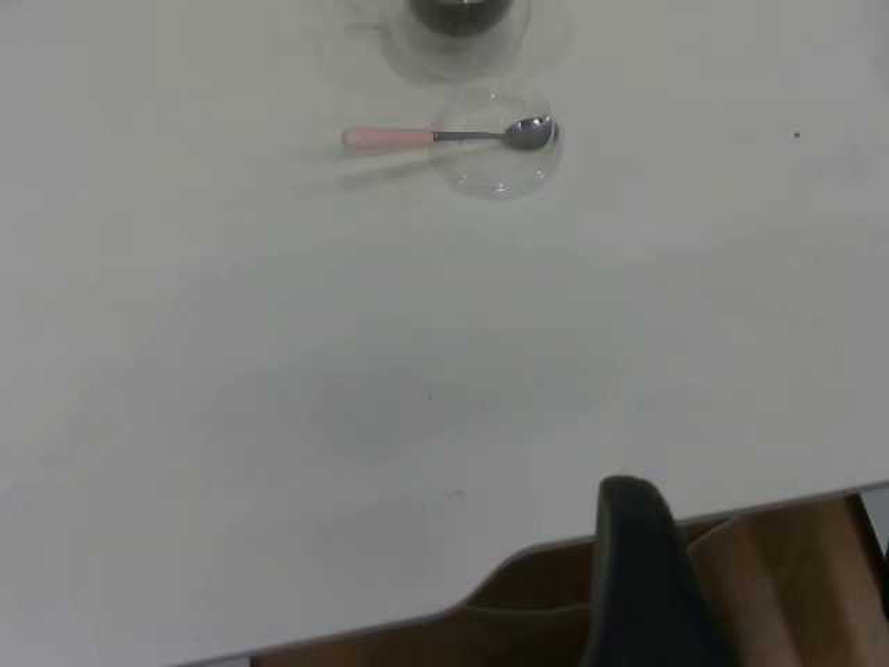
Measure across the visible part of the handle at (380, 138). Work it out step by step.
Physical span ≈ 6.1 cm
Edge pixels: (342, 138), (432, 138)
Span in pixels = 432 - 342 = 90 px
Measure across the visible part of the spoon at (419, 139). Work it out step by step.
Physical span ≈ 14.4 cm
Edge pixels: (343, 144), (557, 132)
Span in pixels = √((557 - 343)² + (144 - 132)²) = 214 px
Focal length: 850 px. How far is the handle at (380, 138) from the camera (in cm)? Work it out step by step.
Depth = focal length × physical span / span in pixels = 850 × 6.1 / 90 = 57.6 cm
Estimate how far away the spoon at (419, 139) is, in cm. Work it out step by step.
Depth = focal length × physical span / span in pixels = 850 × 14.4 / 214 = 57.2 cm
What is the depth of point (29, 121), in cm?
57.7
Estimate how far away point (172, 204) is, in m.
0.551
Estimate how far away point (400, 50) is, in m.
0.610
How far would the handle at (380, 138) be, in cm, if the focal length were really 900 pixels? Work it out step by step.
Depth = focal length × physical span / span in pixels = 900 × 6.1 / 90 = 61.0 cm
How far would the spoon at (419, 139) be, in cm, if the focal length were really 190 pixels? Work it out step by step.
Depth = focal length × physical span / span in pixels = 190 × 14.4 / 214 = 12.8 cm
